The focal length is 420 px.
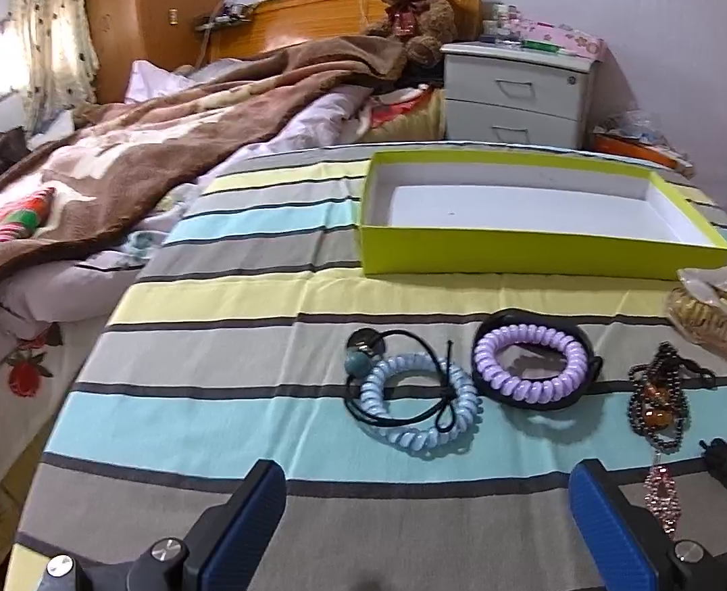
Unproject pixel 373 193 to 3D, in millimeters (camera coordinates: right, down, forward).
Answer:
(7, -84, 337)

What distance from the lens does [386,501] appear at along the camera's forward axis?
14.7 cm

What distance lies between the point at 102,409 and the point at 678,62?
1652 mm

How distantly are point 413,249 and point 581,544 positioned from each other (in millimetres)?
184

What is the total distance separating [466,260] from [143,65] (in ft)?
6.965

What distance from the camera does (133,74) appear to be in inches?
64.02

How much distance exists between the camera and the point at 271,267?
0.284 metres

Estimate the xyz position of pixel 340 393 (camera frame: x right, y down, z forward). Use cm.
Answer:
(-1.1, 4.6, 19.3)

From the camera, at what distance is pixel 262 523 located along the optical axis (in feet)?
0.307

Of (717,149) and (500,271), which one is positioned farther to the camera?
(717,149)

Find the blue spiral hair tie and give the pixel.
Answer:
[421, 404]

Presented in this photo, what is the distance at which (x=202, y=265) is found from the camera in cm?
30.0

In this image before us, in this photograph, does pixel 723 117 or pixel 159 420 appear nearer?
pixel 159 420

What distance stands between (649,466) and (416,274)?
0.175m

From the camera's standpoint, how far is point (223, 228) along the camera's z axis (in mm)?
343

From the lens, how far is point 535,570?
11.6 centimetres

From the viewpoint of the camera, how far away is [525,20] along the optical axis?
1.092 metres

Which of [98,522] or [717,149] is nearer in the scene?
[98,522]
